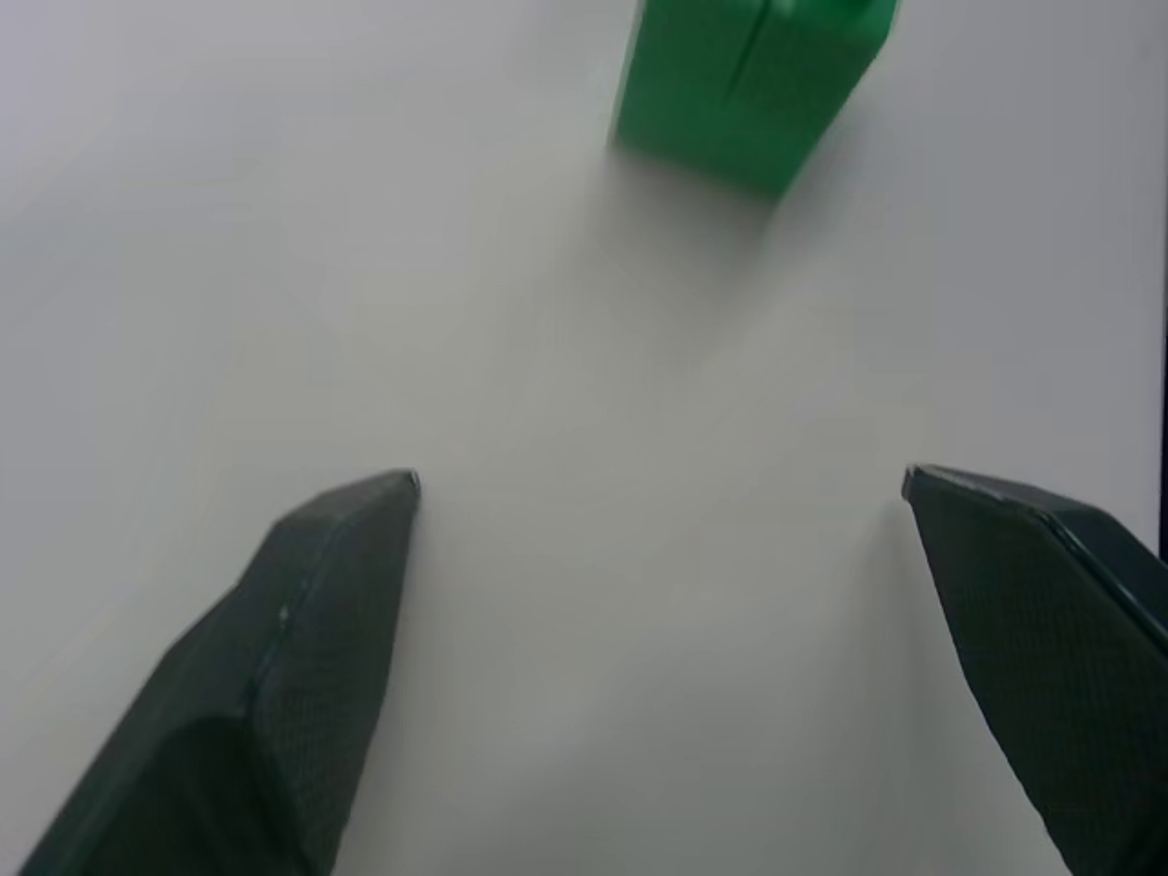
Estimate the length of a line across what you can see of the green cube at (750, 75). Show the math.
Real size ≈ 3.0 cm
Edge pixels: (632, 43), (845, 101)
Size in pixels = √((845 - 632)² + (101 - 43)²) = 221 px
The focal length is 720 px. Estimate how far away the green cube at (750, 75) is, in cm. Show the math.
Depth = focal length × real size / size in pixels = 720 × 3.0 / 221 = 9.8 cm
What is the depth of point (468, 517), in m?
0.10
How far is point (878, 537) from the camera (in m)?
0.10
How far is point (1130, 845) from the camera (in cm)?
6.1
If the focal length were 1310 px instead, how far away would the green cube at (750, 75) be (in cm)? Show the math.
Depth = focal length × real size / size in pixels = 1310 × 3.0 / 221 = 17.8 cm
